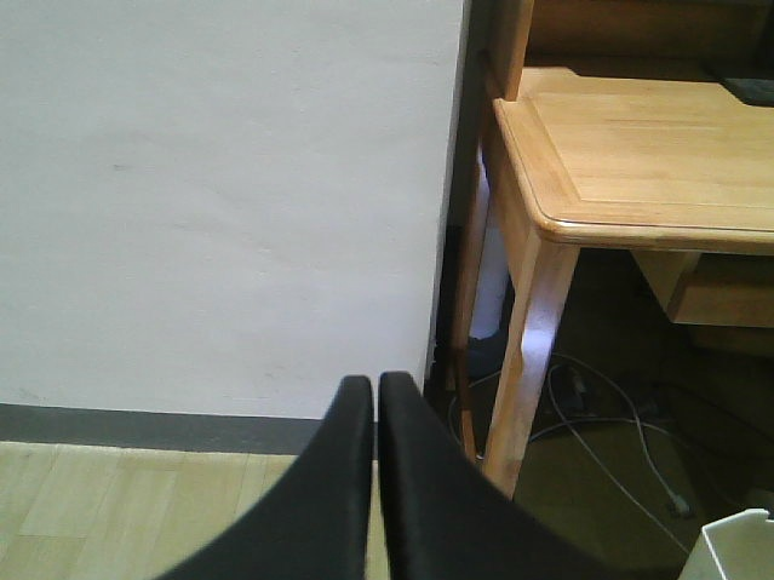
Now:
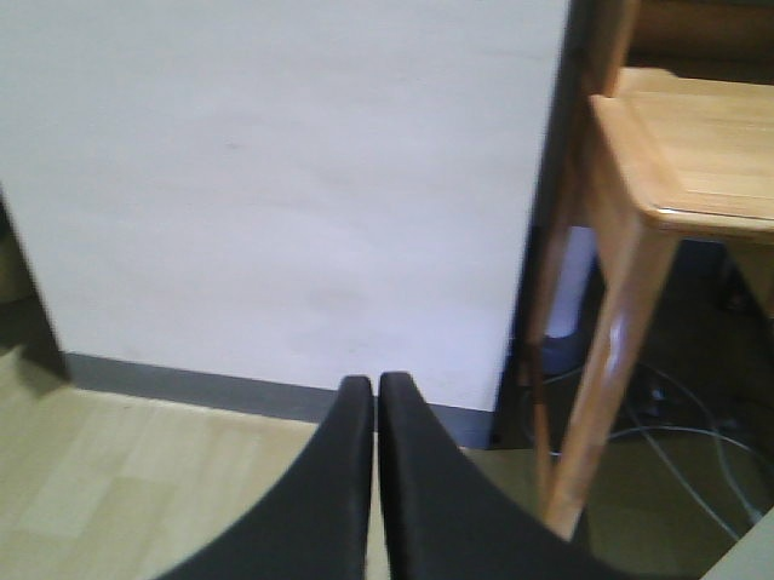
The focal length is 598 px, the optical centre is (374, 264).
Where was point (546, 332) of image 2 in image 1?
[471, 333]
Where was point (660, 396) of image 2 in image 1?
[583, 389]
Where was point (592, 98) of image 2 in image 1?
[496, 103]
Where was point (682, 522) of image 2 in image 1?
[611, 515]
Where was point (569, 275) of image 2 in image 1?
[488, 276]
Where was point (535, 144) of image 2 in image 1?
[440, 152]
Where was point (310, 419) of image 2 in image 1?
[231, 450]
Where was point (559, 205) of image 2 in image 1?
[471, 208]
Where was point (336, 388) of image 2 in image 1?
[256, 413]
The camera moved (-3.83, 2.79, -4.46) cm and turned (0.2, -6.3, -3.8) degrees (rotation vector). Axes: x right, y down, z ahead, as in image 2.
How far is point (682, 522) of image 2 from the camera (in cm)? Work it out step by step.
Same point in image 1: (611, 515)
Lens distortion: small
Corrected for the turn = (611, 515) rotated by (-0.2, 6.3, 3.8) degrees = (673, 548)
Shift in y = 548 − 522 = 26 px
Pixels from centre = 548 − 264 = 284 px
Depth = (focal length × move down − pixels from centre × move ahead) / shift = (598 × 2.79 − 284 × (-4.46)) / 26 = (1668.42 − (-1266.64)) / 26 = 2935.06 / 26 = 112.9 cm
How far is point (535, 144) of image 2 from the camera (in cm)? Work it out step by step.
Same point in image 1: (440, 152)
Lens distortion: small
Corrected for the turn = (440, 152) rotated by (-0.2, 6.3, 3.8) degrees = (515, 159)
Shift in x = 515 − 535 = -20 px
Pixels from centre = 515 − 374 = 141 px
Depth = (focal length × move right − pixels from centre × move ahead) / shift = (598 × (-3.83) − 141 × (-4.46)) / (-20) = (-2290.34 − (-628.86)) / (-20) = -1661.48 / (-20) = 83.1 cm
